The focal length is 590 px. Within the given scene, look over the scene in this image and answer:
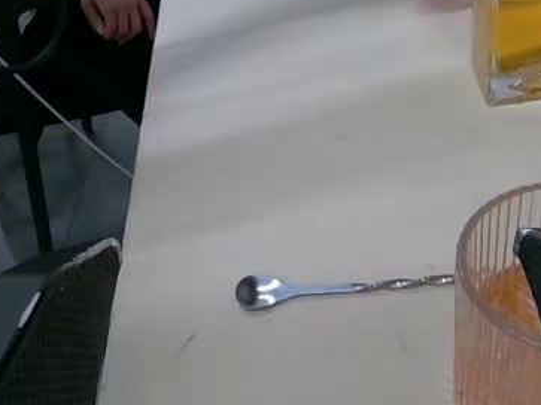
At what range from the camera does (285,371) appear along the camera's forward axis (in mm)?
266

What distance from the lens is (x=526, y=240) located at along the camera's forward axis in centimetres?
10.5

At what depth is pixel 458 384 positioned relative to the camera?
23.0cm

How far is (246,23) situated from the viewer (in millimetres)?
502

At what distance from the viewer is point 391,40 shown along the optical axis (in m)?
0.441

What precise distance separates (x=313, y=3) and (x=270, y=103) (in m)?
0.137

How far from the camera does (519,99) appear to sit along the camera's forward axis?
36.6cm

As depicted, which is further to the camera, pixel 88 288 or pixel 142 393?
pixel 142 393

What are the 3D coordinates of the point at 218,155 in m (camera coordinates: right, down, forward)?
(-0.034, -0.031, 0.386)

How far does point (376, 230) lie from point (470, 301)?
141mm

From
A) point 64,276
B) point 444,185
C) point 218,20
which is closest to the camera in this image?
point 64,276

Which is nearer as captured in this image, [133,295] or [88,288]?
[88,288]

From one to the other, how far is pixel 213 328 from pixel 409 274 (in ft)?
0.329

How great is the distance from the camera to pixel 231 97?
42.9 centimetres

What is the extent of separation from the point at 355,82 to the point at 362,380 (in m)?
0.227

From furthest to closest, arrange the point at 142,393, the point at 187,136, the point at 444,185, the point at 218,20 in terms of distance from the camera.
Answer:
the point at 218,20 → the point at 187,136 → the point at 444,185 → the point at 142,393

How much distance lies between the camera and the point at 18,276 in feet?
0.240

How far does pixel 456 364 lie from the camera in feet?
0.740

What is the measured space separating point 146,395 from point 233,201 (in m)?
0.127

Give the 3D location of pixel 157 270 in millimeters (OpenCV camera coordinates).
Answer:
(-63, 38, 324)

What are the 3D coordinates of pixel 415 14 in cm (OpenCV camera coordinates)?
(11.3, -14.7, 46.0)

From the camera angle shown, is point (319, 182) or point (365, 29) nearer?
point (319, 182)

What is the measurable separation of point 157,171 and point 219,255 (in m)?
0.092
